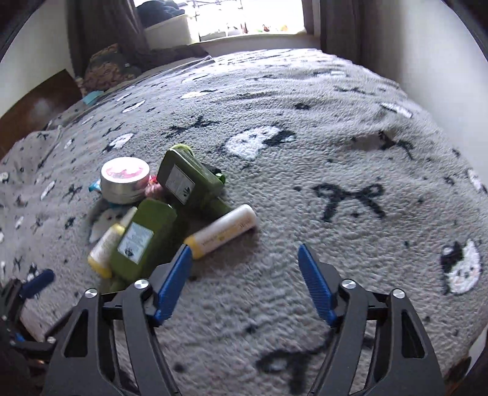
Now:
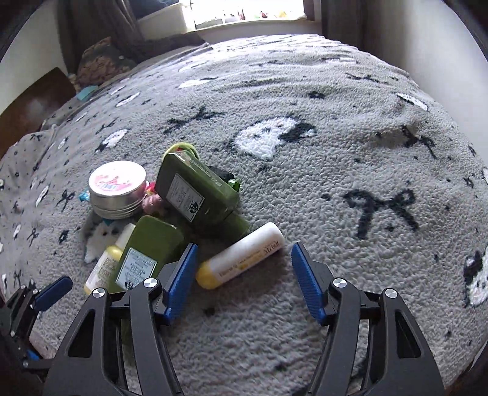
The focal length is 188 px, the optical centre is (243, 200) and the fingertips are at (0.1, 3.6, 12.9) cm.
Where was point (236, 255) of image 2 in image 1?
[216, 229]
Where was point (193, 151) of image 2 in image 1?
[189, 151]
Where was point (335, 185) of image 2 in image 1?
[306, 179]
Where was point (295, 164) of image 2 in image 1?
[273, 164]
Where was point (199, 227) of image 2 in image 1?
[190, 208]
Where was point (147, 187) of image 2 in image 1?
[149, 179]
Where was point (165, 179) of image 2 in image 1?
[165, 170]
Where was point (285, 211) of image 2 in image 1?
[261, 198]
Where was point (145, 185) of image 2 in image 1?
[148, 178]
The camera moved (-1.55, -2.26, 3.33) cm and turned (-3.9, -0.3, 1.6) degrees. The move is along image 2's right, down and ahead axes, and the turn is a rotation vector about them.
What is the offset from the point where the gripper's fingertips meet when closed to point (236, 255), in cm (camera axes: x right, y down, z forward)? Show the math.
Match in image 1: (216, 229)
Lens distortion: small
Corrected for the turn = (216, 229) rotated by (3.9, 0.3, -1.6) degrees = (218, 217)
Parallax in y = 217 − 255 = -38 px
Pixels from centre = 217 − 200 = 17 px
Depth = (focal length × move down − pixels from centre × move ahead) ÷ parallax = (188 × (-2.26) − 17 × 3.33) ÷ (-38) = (-424.88 − 56.61) ÷ (-38) = -481.49 ÷ (-38) = 12.7 cm
Right of the camera ≈ -0.5 cm
Down from the camera ≈ 3.9 cm
Offset = (right, down, depth) − fingertips = (-0.5, 3.9, 12.7) − (0.1, 3.6, 12.9) = (-0.6, 0.3, -0.2) cm
Between the fingers? yes
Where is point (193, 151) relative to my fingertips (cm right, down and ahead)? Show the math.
Match in image 1: (189, 151)
Lens distortion: small
Corrected for the turn = (189, 151) rotated by (3.9, 0.3, -1.6) degrees = (187, 139)
Parallax in y = 139 − 151 = -12 px
Pixels from centre = 139 − 200 = -61 px
Depth = (focal length × move down − pixels from centre × move ahead) ÷ parallax = (188 × (-2.26) − (-61) × 3.33) ÷ (-12) = (-424.88 − (-203.13)) ÷ (-12) = -221.75 ÷ (-12) = 18.5 cm
Right of the camera ≈ -5.1 cm
Down from the camera ≈ -5.1 cm
Offset = (right, down, depth) − fingertips = (-5.1, -5.1, 18.5) − (0.1, 3.6, 12.9) = (-5.2, -8.7, 5.6) cm
Between the fingers? no
